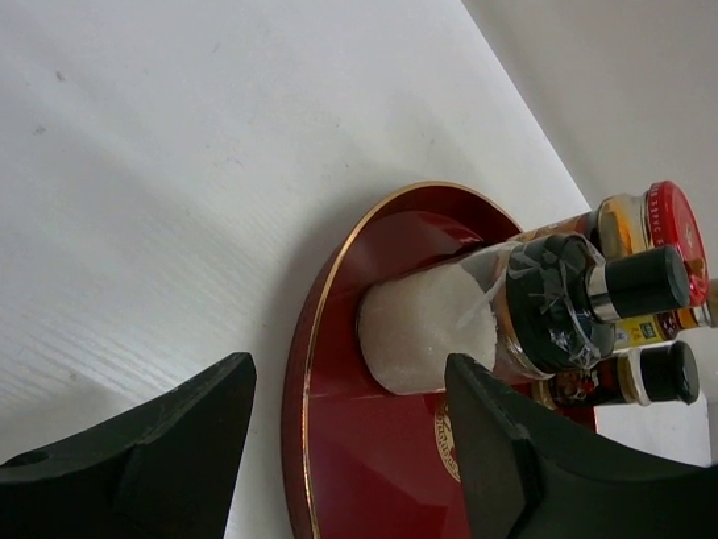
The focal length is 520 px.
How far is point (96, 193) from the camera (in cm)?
18.8
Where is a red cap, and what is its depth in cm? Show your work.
Pixel: (671, 218)
Endpoints: (659, 182), (697, 305)
Span in pixels = √((697 - 659)² + (305 - 182)²) = 129 px
Physical span ≈ 6.4 cm
Distance = focal length · physical span / span in pixels = 520 · 6.4 / 129 = 25.8 cm
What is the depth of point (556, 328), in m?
0.199
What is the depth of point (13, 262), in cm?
16.5
